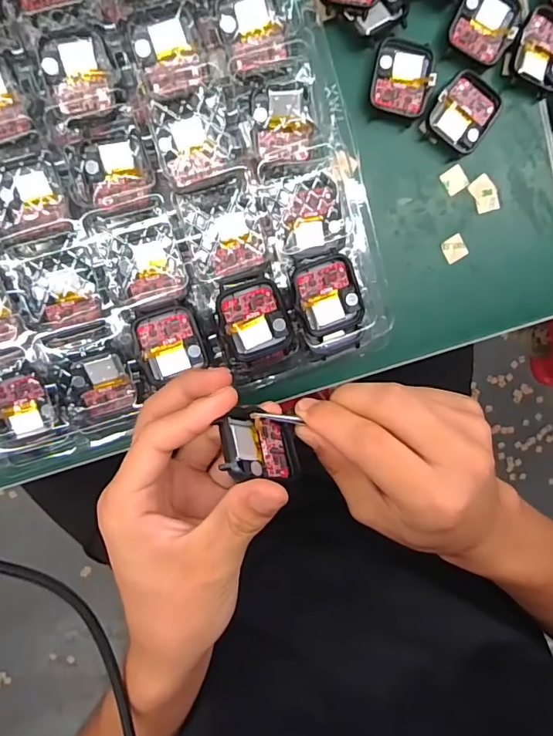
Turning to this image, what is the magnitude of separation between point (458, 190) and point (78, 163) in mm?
235

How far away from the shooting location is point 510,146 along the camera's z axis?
1.024 feet

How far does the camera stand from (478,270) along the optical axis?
322mm

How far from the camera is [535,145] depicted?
12.31 inches

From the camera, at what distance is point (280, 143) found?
10.93 inches

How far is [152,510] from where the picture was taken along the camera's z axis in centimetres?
22.8

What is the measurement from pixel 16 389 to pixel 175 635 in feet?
0.547

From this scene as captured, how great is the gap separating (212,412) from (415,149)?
8.74 inches

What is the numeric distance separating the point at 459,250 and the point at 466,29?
132mm

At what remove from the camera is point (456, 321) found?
12.82 inches

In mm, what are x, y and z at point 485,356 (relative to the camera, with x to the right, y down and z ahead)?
(484, -28, 1099)

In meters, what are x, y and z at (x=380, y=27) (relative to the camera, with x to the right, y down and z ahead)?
(0.063, -0.206, 0.286)

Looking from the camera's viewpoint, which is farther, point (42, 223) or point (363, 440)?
point (42, 223)

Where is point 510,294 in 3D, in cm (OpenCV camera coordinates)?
(16.0, -5.0, 32.5)

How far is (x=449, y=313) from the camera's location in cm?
32.5

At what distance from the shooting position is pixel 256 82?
26.3 cm

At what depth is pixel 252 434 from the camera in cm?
23.2

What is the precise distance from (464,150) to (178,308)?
0.208 m

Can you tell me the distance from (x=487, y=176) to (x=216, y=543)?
0.282m

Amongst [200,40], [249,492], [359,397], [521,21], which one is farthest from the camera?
[521,21]

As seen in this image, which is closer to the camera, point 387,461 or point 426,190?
point 387,461

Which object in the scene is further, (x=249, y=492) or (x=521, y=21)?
(x=521, y=21)

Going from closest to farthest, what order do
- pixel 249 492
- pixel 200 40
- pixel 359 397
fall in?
1. pixel 249 492
2. pixel 359 397
3. pixel 200 40
